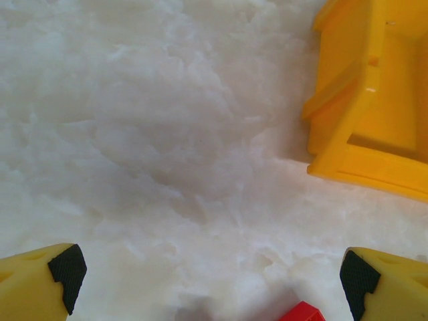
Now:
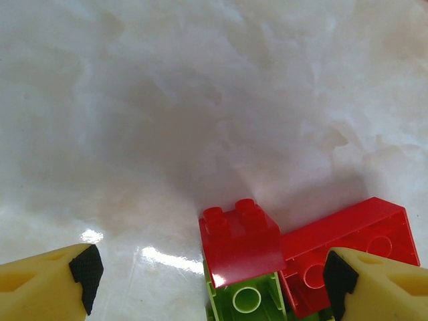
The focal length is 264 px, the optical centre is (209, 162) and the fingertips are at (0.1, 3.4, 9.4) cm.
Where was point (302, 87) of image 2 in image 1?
[231, 231]
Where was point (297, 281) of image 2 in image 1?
out of view
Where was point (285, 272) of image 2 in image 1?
out of view
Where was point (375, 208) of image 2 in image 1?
[302, 311]
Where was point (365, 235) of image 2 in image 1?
out of view
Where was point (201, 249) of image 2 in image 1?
out of view
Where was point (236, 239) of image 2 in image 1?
out of view
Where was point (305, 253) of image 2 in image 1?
out of view
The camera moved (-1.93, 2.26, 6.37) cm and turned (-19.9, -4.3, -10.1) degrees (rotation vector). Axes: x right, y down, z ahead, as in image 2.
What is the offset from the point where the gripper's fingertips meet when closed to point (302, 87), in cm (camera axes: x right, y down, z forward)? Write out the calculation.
Same point in image 1: (231, 231)
Lens distortion: small
With the camera's turn undone = (231, 231) rotated by (19.9, 4.3, 10.1) degrees = (246, 143)
Shift in x = 246 - 302 = -56 px
Pixels from centre = 246 - 209 = 37 px
Depth = (focal length * move right - pixels from centre * move ahead) / shift = (264 * (-1.93) - 37 * 6.37) / (-56) = (-509.52 - 235.69) / (-56) = -745.21 / (-56) = 13.3 cm
Right of the camera = (x - centre x) * depth / focal length = (302 - 209) * 13.3 / 264 = 4.7 cm
Down from the camera = (y - centre y) * depth / focal length = (87 - 162) * 13.3 / 264 = -3.8 cm
Offset = (right, down, depth) - fingertips = (4.7, -3.8, 13.3) - (0.1, 3.4, 9.4) = (4.6, -7.2, 3.9) cm
Between the fingers? no
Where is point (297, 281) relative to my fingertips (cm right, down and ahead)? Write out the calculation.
Same point in image 1: out of view, so can't triangulate
Estimated depth: about 12.5 cm
Right of the camera = (x - centre x) * depth / focal length = (297 - 209) * 12.5 / 264 = 4.2 cm
Down from the camera = (y - centre y) * depth / focal length = (281 - 162) * 12.5 / 264 = 5.6 cm
Offset = (right, down, depth) - fingertips = (4.2, 5.6, 12.5) - (0.1, 3.4, 9.4) = (4.1, 2.2, 3.1) cm
Between the fingers? no
